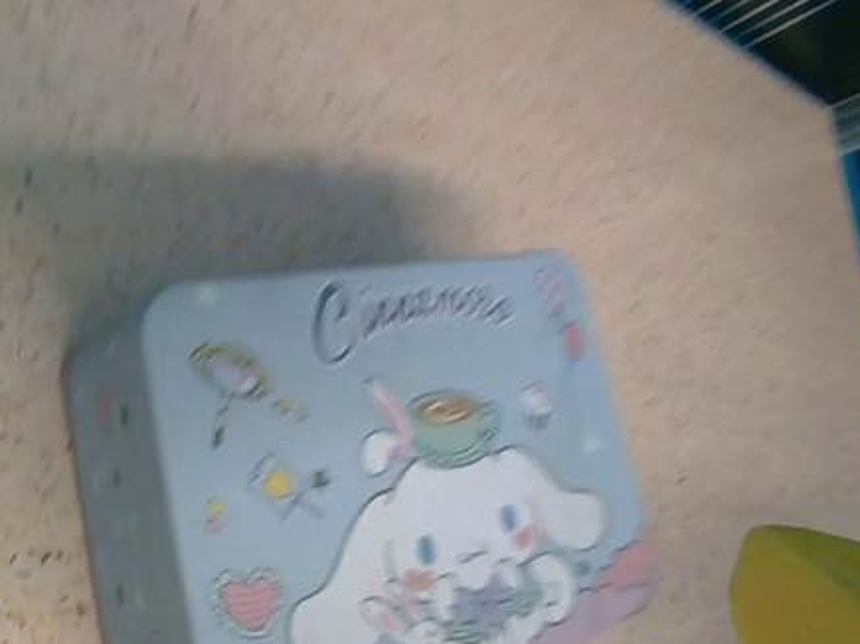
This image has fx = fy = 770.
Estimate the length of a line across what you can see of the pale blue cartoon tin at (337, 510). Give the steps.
Actual span: about 18.3 cm
Edges: (91, 549), (628, 466)
Apparent span = sqrt((628 - 91)^2 + (549 - 466)^2) = 543 px
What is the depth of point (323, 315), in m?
0.21
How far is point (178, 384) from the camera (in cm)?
18.5
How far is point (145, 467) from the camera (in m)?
0.19
